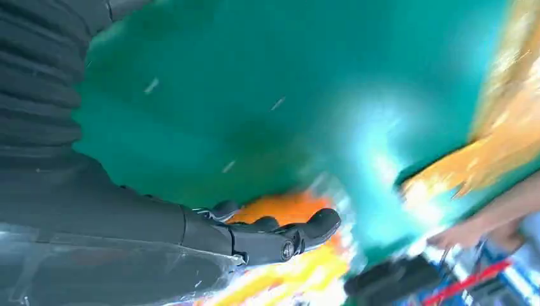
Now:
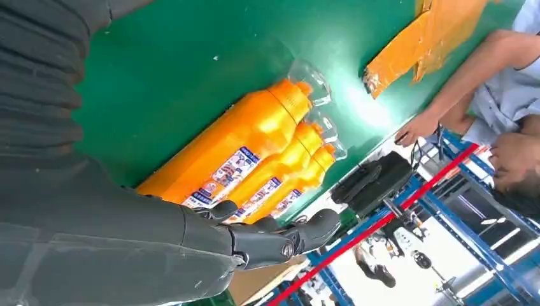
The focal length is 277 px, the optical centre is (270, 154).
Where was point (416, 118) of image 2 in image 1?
[452, 229]
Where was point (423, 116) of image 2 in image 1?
[462, 228]
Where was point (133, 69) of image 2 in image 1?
[138, 168]
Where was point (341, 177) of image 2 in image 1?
[355, 270]
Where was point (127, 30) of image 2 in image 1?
[138, 137]
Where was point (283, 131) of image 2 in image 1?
hidden
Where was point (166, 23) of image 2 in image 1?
[182, 135]
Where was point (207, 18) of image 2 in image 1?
[228, 133]
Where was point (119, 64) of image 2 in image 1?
[124, 164]
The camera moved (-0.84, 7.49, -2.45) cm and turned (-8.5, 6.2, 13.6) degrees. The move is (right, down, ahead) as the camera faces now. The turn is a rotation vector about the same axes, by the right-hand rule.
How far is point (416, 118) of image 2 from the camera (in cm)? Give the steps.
In image 1: (452, 229)
Lens distortion: small
Without the rotation = (452, 229) rotated by (8.5, -6.2, -13.6) degrees = (416, 146)
Parallax in y = 146 - 118 = 28 px
Pixels from centre = 146 - 154 = -8 px
Depth = (focal length * move down - pixels from centre * move ahead) / parallax = (277 * 7.49 - (-8) * (-2.45)) / 28 = (2074.73 - 19.6) / 28 = 2055.13 / 28 = 73.4 cm
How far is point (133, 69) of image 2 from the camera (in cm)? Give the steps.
In image 1: (138, 168)
Lens distortion: small
Without the rotation = (138, 168) rotated by (8.5, -6.2, -13.6) degrees = (103, 163)
Parallax in y = 163 - 69 = 94 px
Pixels from centre = 163 - 154 = 9 px
Depth = (focal length * move down - pixels from centre * move ahead) / parallax = (277 * 7.49 - 9 * (-2.45)) / 94 = (2074.73 - (-22.05)) / 94 = 2096.78 / 94 = 22.3 cm
